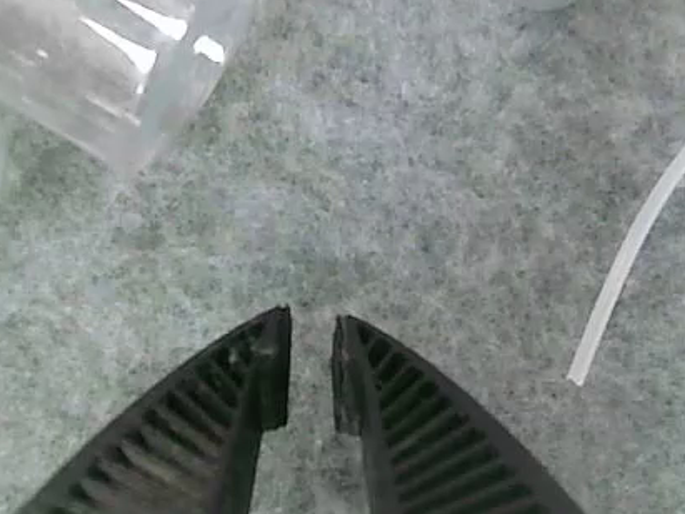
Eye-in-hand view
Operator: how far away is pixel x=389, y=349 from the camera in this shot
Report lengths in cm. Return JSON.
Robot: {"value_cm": 12.3}
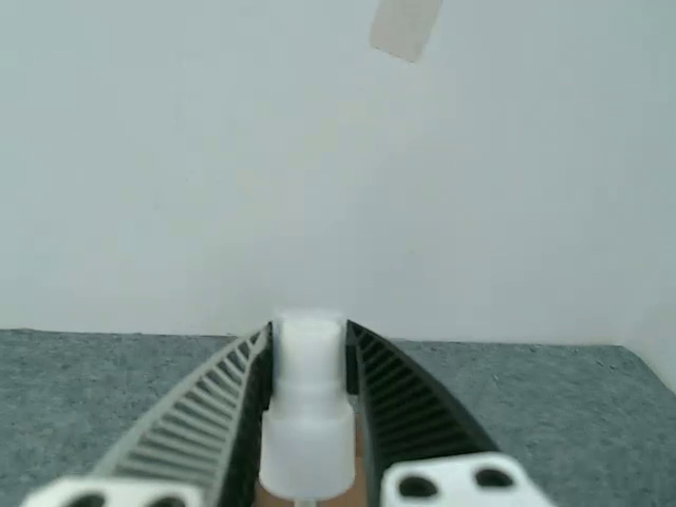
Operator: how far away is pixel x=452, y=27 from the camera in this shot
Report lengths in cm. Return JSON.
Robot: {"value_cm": 41.3}
